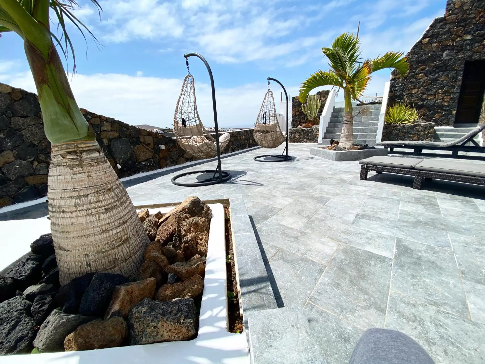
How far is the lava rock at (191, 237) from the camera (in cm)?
145.8
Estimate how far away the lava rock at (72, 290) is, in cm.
98.7
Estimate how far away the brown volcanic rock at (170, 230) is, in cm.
151.8
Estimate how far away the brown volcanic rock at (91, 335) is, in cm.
80.4
